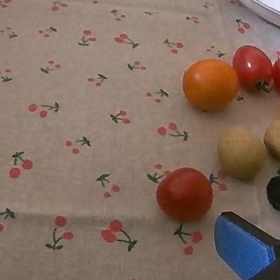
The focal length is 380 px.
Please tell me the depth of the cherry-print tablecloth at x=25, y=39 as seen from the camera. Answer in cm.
27.8 cm
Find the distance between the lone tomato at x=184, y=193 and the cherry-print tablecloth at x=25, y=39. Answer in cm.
17.0 cm
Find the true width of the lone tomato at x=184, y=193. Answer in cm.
2.9 cm
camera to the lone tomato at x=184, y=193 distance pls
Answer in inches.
7.1 in
